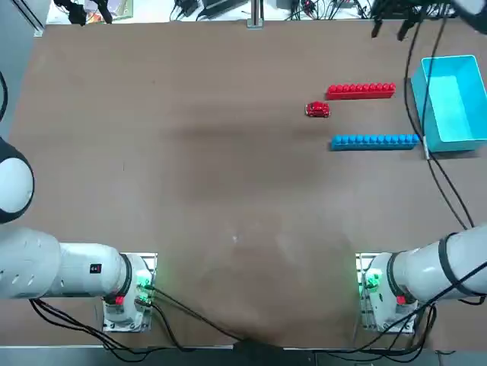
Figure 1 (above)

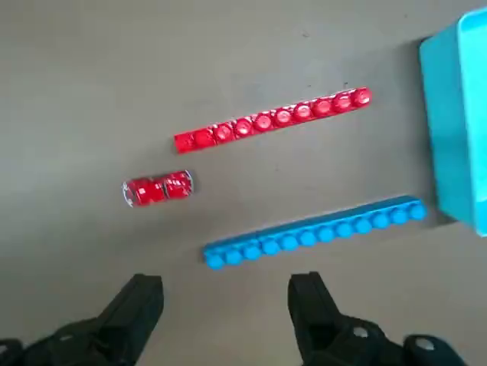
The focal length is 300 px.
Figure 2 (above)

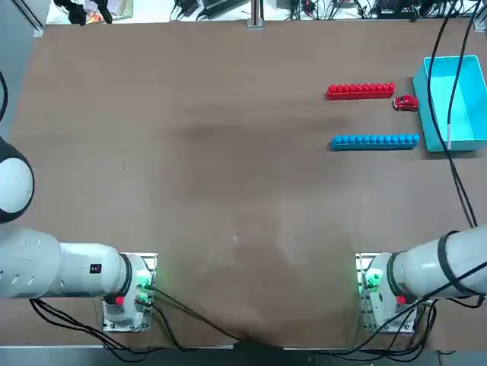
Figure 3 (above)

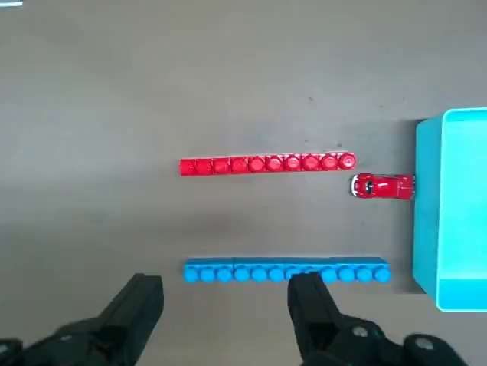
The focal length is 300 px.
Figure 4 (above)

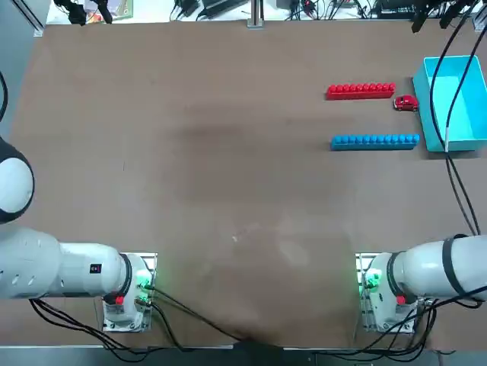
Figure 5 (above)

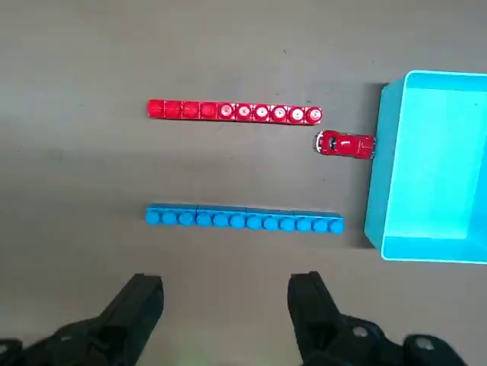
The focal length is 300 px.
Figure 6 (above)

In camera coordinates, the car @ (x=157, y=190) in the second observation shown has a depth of 481 millimetres.
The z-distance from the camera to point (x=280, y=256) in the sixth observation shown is 619 millimetres.
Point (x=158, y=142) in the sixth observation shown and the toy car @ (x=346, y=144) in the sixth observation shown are 359 millimetres apart.
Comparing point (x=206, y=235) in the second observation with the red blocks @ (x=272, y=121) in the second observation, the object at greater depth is point (x=206, y=235) in the second observation.
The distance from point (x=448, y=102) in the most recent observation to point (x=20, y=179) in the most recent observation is 854 millimetres.
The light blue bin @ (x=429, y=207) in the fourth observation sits 493 millimetres from the camera.
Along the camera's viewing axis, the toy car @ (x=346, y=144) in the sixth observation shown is 557 millimetres out.
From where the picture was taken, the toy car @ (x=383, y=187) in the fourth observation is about 530 millimetres away.
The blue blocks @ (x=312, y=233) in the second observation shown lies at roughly 488 millimetres from the camera.
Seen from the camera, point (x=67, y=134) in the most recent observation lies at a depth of 573 millimetres.
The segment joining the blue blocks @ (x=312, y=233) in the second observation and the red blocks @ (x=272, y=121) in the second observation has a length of 194 millimetres.
